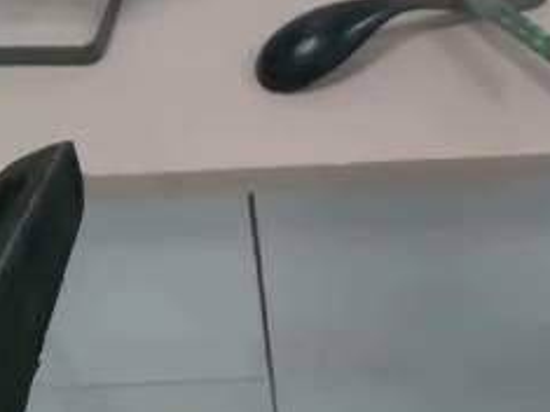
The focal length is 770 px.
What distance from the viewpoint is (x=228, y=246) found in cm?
38.7

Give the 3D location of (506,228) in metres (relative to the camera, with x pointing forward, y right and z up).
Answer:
(0.384, 0.118, -0.012)

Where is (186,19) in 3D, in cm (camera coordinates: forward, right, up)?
(37.6, -4.4, 9.1)

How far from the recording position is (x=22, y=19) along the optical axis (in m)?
0.376

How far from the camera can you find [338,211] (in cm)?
36.6

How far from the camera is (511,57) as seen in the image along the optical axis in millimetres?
357

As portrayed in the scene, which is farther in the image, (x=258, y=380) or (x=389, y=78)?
(x=258, y=380)

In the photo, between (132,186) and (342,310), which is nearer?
(132,186)

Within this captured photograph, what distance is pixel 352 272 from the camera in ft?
1.347

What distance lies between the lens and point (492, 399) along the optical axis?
55.9cm

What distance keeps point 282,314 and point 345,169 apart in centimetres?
15.0

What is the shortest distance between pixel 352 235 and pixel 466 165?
0.266 ft

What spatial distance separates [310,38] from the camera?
338 mm

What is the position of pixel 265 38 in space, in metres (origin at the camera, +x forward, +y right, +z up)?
(0.367, -0.005, 0.080)

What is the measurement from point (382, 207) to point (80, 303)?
17.9cm

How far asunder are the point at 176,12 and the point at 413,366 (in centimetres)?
27.9

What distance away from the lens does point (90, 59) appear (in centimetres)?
35.5

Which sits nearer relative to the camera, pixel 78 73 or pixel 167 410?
pixel 78 73

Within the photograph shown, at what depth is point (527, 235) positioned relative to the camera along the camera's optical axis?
390mm

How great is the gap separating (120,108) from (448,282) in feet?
0.672

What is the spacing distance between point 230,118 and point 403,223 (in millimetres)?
104
